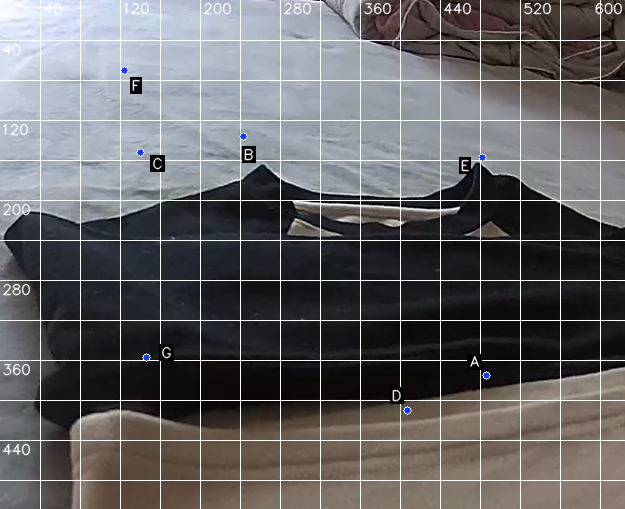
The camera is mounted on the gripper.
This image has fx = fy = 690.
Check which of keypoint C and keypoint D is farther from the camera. Keypoint C
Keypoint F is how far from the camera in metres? About 0.672 m
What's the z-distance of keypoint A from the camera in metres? About 0.268 m
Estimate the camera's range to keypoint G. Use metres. About 0.208 m
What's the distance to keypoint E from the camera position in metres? About 0.570 m
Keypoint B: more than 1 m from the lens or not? Nope
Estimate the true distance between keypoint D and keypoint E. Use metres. About 0.372 m
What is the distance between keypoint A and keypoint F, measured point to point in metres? About 0.535 m
